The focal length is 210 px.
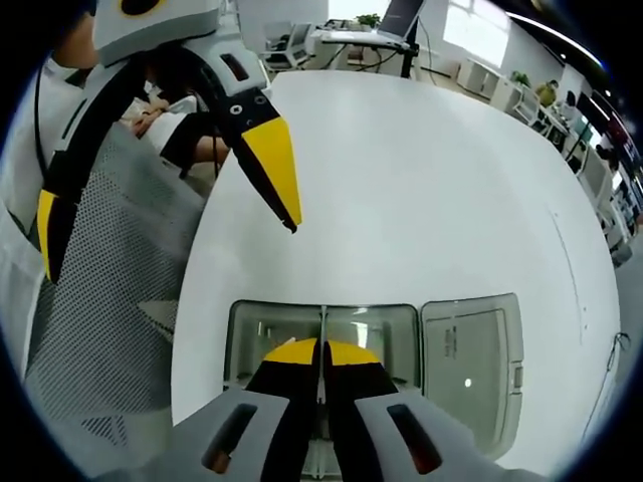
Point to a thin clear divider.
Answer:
(322, 323)

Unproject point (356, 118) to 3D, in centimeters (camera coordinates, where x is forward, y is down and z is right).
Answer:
(30.3, -20.8, 5.5)

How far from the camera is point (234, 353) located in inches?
4.34

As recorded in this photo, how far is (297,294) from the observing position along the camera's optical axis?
0.565 feet

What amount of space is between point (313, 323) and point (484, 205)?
10.16 inches

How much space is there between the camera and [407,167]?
9.67 inches

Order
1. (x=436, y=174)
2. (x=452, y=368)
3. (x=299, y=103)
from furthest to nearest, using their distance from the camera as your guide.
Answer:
(x=299, y=103) > (x=436, y=174) > (x=452, y=368)

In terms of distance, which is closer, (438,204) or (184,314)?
(184,314)

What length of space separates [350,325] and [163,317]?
18.4cm

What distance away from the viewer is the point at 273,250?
0.192m

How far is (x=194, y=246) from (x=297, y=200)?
161 mm

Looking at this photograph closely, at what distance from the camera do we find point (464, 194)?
0.227m

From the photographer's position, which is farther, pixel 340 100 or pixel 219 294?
pixel 340 100

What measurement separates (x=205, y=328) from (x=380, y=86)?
1.865 ft

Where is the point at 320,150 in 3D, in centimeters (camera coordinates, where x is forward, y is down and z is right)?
(26.0, -12.6, -0.2)

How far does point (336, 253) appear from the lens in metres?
0.190

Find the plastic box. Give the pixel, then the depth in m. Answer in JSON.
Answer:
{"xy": [233, 342], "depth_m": 0.113}

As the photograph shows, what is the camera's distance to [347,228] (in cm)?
20.2

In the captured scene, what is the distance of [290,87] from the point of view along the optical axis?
38.4 centimetres
